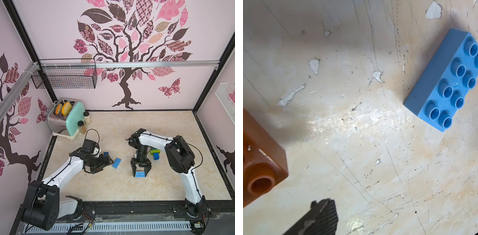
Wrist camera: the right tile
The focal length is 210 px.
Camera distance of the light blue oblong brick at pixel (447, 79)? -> 0.129 metres
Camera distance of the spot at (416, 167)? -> 0.180 metres
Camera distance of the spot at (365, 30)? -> 0.118 metres
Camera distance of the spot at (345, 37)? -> 0.117 metres
